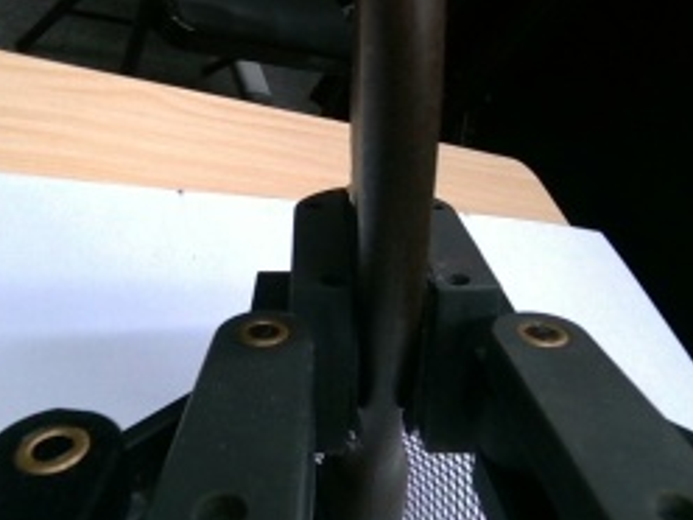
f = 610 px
Q: whats closer to the camera the spot at column 468, row 96 or the spot at column 423, row 280
A: The spot at column 423, row 280
Q: distance from the comb at column 395, row 160 to the spot at column 420, row 311 in centimeters? No need to be exact.
A: ~2 cm
Q: What distance separates the spot at column 532, row 468 from the spot at column 490, row 384 in centimeters? No need to be exact.
A: ~1 cm
Q: In this picture, how far from the camera is the spot at column 141, row 487 in centimeters? No need to be exact.
A: ~6 cm
Q: How far from the camera would you say the comb at column 395, row 160 is in centimeters? No need to be exact.
A: ~7 cm
Q: From the spot at column 468, row 96, how far is the spot at column 423, row 280 in centimeters? No need to be exact.
A: ~131 cm
Q: How far does the camera sit from the spot at column 532, row 468 in centimeters? No need to be exact.
A: ~7 cm
